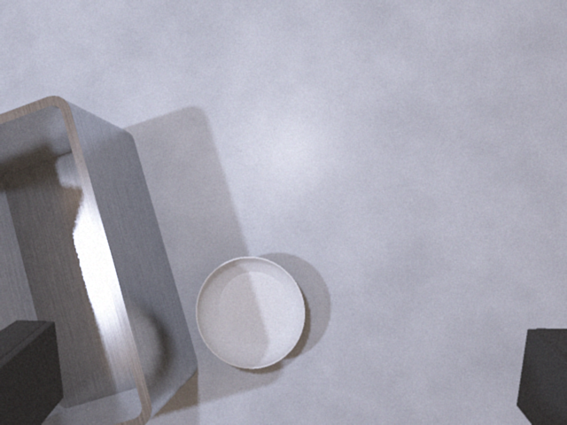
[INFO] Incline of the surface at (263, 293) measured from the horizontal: 0°
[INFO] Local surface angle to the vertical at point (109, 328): 90°
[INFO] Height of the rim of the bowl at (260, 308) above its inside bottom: 0.020 m
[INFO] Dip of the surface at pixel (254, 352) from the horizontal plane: 45°
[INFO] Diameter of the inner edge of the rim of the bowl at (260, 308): 0.087 m
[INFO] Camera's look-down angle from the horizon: 83°
